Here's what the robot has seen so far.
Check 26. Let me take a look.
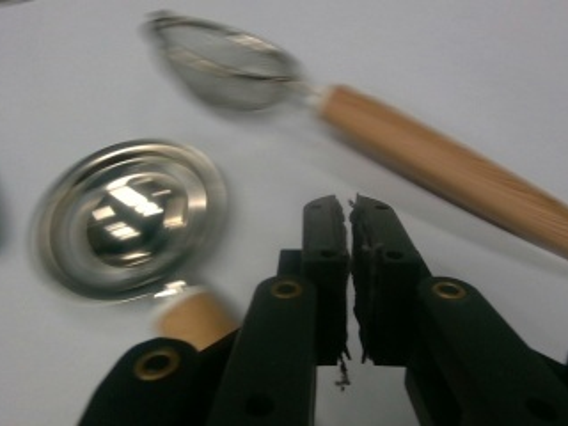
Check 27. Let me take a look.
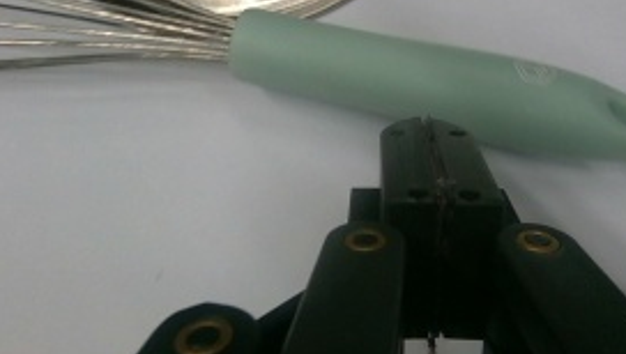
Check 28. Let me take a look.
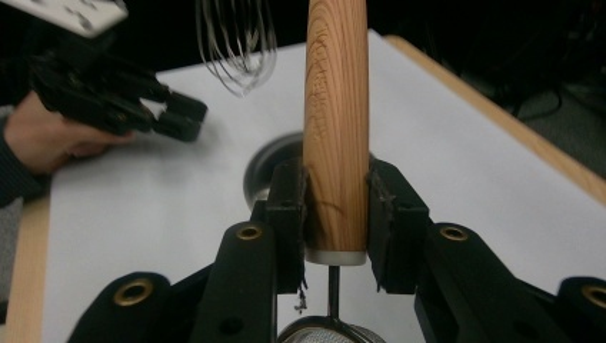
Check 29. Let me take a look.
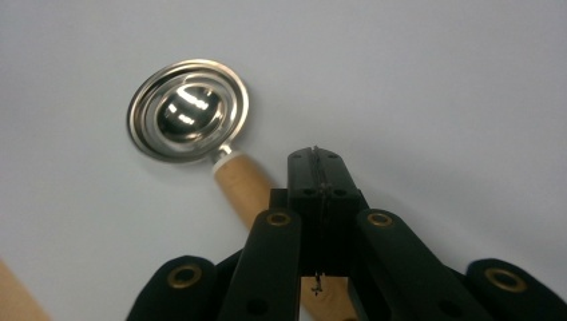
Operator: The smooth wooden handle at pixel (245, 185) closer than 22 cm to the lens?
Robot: Yes
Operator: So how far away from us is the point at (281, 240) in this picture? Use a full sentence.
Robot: The distance from the camera to the point at (281, 240) is 6.5 cm.
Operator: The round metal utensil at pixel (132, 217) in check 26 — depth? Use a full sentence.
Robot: From where the picture was taken, the round metal utensil at pixel (132, 217) in check 26 is about 15.8 cm away.
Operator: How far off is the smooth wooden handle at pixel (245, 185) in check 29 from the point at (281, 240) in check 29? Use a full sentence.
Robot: Measured in 3D, the distance from the point at (281, 240) in check 29 to the smooth wooden handle at pixel (245, 185) in check 29 is 8.0 cm.
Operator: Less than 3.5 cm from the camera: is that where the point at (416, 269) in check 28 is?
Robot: No
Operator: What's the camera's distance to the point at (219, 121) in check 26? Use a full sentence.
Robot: The distance between the lens and the point at (219, 121) in check 26 is 19.5 cm.
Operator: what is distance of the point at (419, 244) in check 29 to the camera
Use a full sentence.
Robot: The point at (419, 244) in check 29 appears at a camera distance of 6.3 cm.
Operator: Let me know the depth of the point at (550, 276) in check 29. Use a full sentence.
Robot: Measured from the camera, the point at (550, 276) in check 29 is 13.4 cm away.
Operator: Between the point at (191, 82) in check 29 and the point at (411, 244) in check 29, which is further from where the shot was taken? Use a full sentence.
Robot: In terms of distance to the camera, between the point at (411, 244) in check 29 and the point at (191, 82) in check 29 the larger belongs to the point at (191, 82) in check 29.
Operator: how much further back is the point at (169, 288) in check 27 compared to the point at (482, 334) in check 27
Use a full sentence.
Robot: Compared with the point at (482, 334) in check 27, the point at (169, 288) in check 27 is farther from the lens by 6.6 cm.
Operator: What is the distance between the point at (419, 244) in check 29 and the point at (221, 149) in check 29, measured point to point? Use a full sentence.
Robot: Taking depth into account, the point at (419, 244) in check 29 and the point at (221, 149) in check 29 are 12.4 cm apart.
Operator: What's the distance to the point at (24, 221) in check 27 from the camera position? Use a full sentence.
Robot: Along the camera's viewing axis, the point at (24, 221) in check 27 is 15.9 cm out.
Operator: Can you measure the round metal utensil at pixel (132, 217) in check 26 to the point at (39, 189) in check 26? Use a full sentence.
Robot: As the crow flies, the round metal utensil at pixel (132, 217) in check 26 to the point at (39, 189) in check 26 is 6.4 cm.
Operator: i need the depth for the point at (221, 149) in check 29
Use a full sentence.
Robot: The point at (221, 149) in check 29 lies at roughly 16.5 cm from the camera.
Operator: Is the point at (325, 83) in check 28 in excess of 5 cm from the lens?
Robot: Yes
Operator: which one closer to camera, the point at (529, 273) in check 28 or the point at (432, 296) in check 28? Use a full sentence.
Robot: Between the point at (432, 296) in check 28 and the point at (529, 273) in check 28, the nearer to the camera turns out to be the point at (432, 296) in check 28.
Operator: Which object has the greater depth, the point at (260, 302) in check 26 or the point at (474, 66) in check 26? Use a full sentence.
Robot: Comparing the point at (260, 302) in check 26 with the point at (474, 66) in check 26, the object at greater depth is the point at (474, 66) in check 26.
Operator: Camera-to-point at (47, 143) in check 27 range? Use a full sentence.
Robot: By my estimate, the point at (47, 143) in check 27 is 16.7 cm from the camera.
